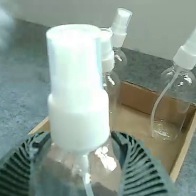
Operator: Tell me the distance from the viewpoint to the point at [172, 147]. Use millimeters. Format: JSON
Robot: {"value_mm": 303}
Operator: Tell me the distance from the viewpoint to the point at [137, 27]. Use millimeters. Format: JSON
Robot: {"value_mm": 476}
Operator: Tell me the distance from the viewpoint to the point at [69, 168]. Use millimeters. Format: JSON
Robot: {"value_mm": 100}
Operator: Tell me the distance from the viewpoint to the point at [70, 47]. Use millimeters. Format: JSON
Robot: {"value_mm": 83}
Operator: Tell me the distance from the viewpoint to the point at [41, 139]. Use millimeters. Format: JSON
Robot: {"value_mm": 108}
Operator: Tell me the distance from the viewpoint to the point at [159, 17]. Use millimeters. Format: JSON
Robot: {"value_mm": 445}
